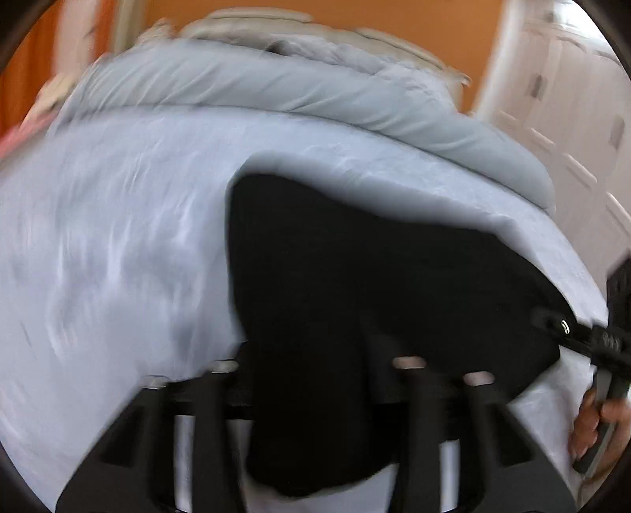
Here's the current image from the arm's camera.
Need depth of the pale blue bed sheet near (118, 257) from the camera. Roughly 5.5 inches.
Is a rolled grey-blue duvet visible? Yes.
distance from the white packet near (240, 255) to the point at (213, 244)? No white packet visible.
